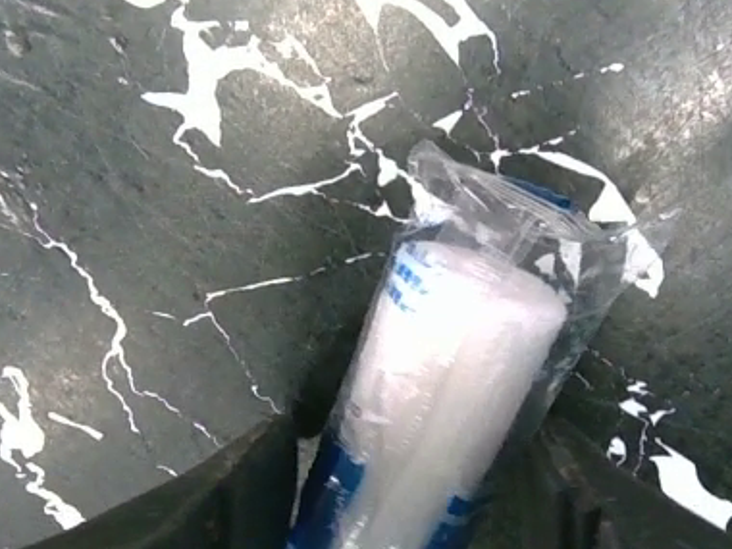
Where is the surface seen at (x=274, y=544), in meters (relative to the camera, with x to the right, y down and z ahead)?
(-0.015, 0.044, 0.122)

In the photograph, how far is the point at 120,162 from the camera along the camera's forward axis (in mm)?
143

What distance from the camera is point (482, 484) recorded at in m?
0.126

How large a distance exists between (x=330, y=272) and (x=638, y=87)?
6.3 centimetres

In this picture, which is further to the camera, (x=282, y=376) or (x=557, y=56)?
(x=282, y=376)

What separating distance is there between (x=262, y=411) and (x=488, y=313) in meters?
0.061

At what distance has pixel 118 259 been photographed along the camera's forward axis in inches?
5.84

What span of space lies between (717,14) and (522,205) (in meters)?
0.044

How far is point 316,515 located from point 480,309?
50 mm

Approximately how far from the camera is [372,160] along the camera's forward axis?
0.136 meters

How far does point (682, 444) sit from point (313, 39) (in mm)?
103

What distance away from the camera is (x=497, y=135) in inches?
5.18

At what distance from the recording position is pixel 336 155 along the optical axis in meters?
0.137

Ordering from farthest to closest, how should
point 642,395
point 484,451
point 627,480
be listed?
point 642,395, point 484,451, point 627,480

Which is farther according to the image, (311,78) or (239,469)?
(311,78)

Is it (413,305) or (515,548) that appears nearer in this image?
(413,305)

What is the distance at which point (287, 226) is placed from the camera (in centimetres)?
14.2

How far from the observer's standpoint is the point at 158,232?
146mm

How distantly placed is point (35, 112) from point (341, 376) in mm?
72

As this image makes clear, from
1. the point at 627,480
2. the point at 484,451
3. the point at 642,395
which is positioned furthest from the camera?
the point at 642,395

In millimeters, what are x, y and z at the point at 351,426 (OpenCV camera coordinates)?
(-2, 25, 126)

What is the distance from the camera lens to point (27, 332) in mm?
156

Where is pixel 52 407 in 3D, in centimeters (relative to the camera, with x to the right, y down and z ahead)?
(-6.4, 2.7, 16.0)
